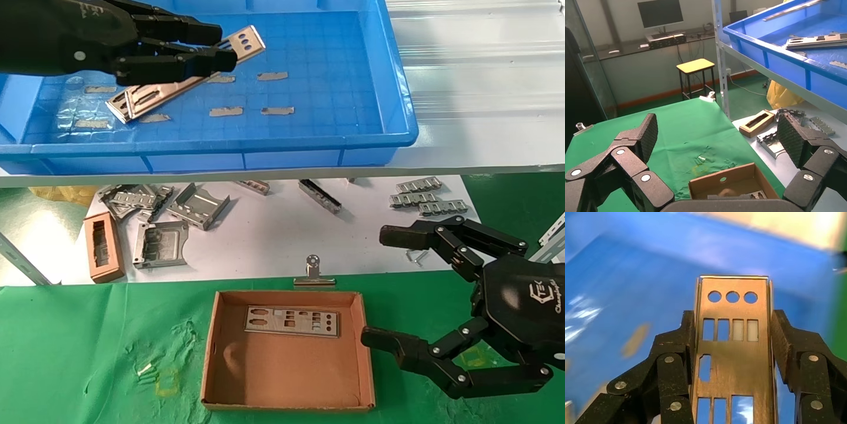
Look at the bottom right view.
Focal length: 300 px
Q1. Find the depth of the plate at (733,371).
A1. 0.155 meters.

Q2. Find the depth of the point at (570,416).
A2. 0.246 meters.

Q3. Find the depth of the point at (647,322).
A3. 0.305 meters.

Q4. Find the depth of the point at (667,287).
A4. 0.336 meters.

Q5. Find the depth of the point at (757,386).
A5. 0.150 meters.

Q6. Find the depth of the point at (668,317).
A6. 0.310 meters.

